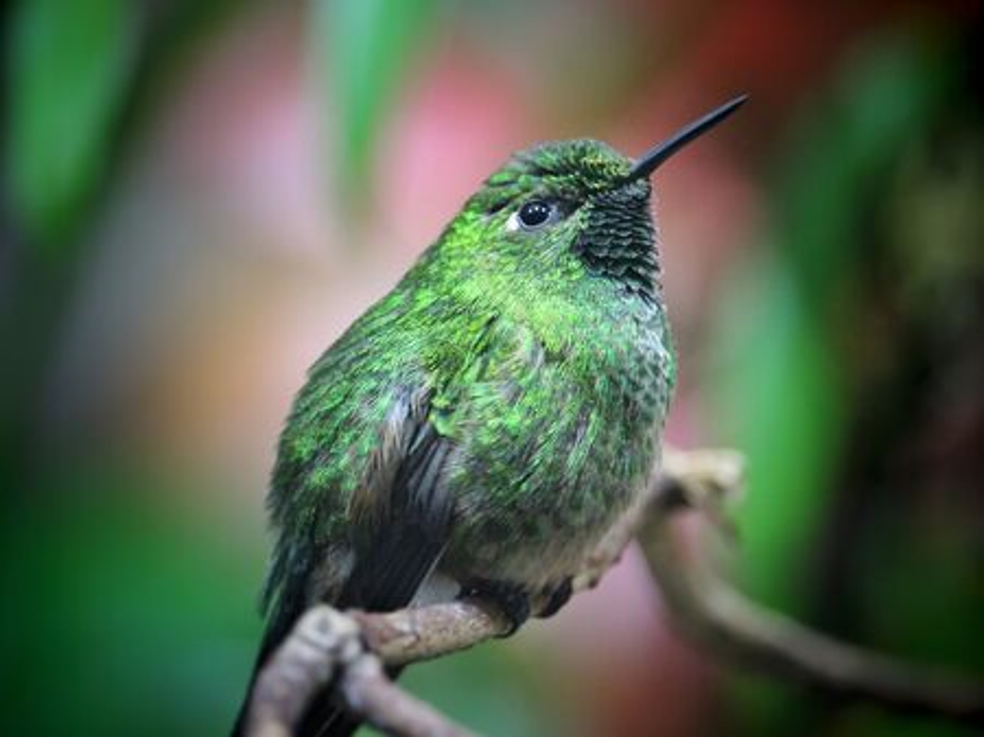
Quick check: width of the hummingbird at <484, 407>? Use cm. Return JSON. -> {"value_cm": 3.5}
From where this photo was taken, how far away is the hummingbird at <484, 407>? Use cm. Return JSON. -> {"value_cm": 22.1}
